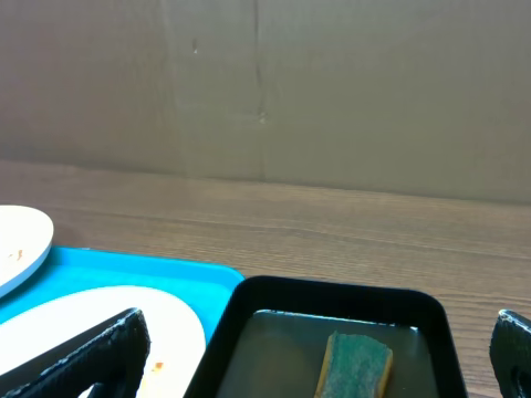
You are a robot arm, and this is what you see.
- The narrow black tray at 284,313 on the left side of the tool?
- Yes.
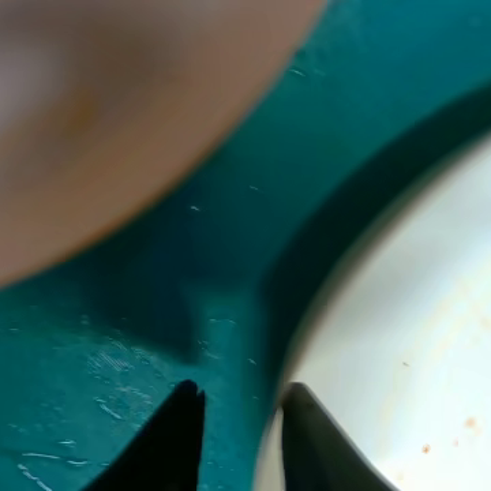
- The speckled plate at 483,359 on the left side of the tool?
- No.
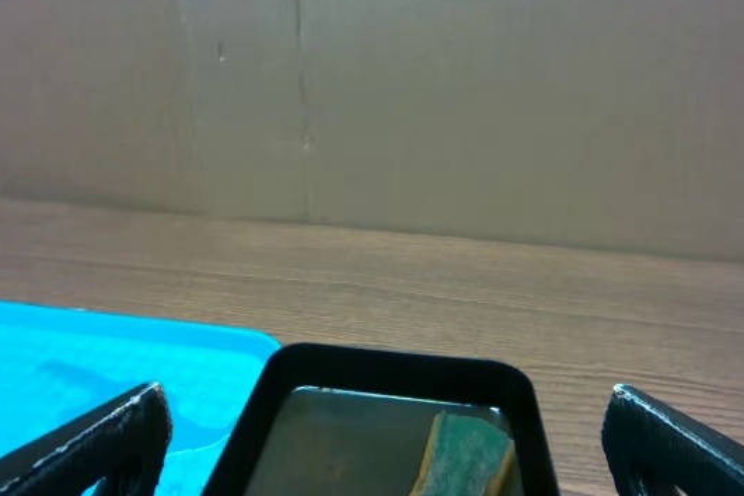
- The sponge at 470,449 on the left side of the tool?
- No.
